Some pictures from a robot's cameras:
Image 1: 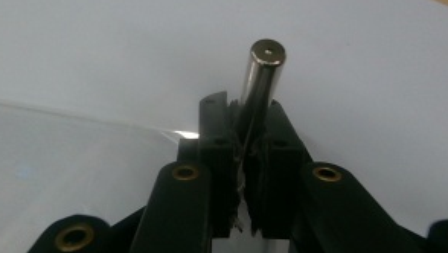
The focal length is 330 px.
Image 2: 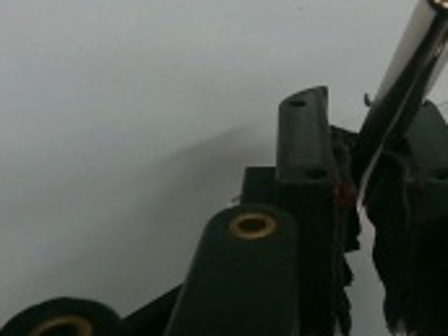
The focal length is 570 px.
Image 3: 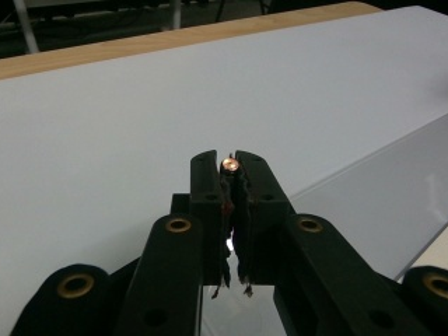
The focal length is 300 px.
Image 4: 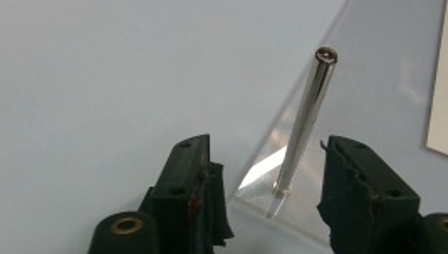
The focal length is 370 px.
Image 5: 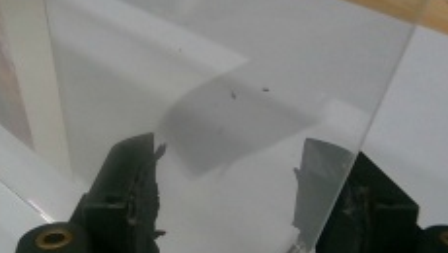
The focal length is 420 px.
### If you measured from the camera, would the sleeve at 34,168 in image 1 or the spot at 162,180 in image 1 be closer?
spot at 162,180 in image 1

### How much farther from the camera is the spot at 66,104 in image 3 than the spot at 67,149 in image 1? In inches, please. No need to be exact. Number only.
4

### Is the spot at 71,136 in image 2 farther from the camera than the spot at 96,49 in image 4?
No

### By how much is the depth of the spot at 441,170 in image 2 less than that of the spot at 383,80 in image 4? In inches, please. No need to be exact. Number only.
5

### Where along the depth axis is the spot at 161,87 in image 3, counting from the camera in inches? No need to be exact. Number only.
10

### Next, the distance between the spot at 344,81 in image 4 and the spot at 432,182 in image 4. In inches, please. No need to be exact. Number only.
3

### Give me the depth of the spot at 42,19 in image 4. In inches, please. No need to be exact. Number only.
8

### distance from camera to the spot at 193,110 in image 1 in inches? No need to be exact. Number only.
5

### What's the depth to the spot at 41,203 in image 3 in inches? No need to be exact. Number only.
6

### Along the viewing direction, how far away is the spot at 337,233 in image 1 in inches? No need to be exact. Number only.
2

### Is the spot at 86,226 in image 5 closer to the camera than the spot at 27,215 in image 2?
Yes

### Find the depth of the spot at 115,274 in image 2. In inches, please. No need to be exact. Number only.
4

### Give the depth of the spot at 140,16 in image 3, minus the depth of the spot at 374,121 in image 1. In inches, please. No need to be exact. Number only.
75

